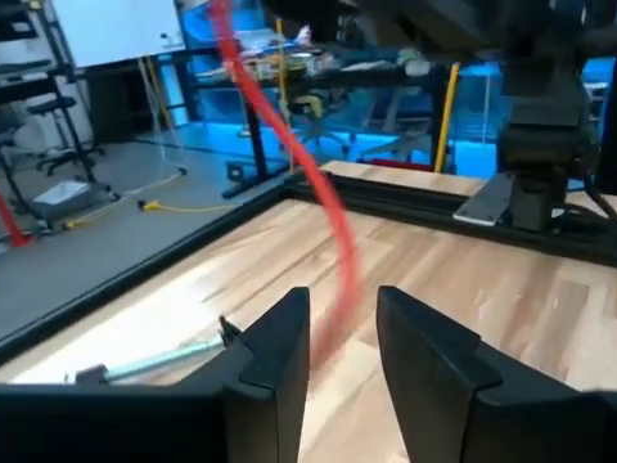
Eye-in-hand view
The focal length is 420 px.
Prompt: Where along the depth axis is pixel (84, 108), counting from the camera? Report lengths in meters. Format: JSON
Response: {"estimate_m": 4.36}

Prompt: Where along the depth axis is pixel (564, 216), counting from the camera? Report lengths in meters. Format: JSON
Response: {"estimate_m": 0.48}

Prompt: Where along the depth axis is pixel (13, 223), counting from the camera? Report lengths in meters. Format: JSON
Response: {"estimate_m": 2.79}

Prompt: Where along the depth axis is pixel (85, 46), counting from the camera? Report lengths in meters. Format: JSON
Response: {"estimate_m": 3.83}

Prompt: Where along the depth axis is pixel (250, 423), counting from the camera? Report lengths in meters. Format: JSON
Response: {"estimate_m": 0.04}

